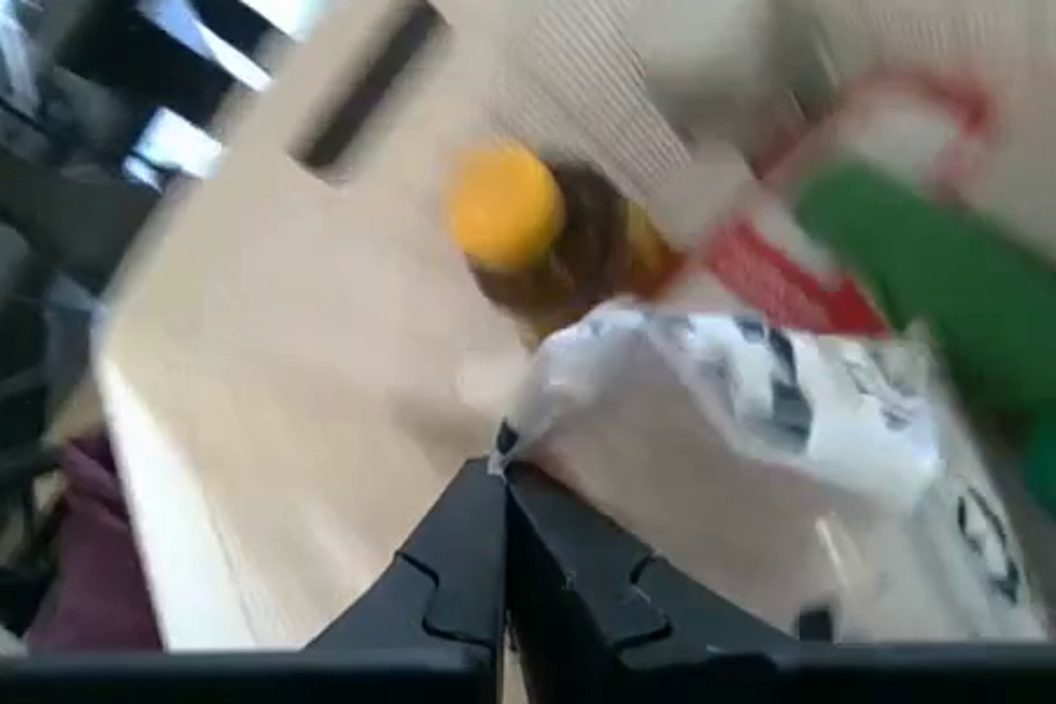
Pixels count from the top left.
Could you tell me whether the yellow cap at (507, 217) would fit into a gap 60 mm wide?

yes

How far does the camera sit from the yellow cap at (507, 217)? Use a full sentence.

The camera is separated from the yellow cap at (507, 217) by 301 mm.

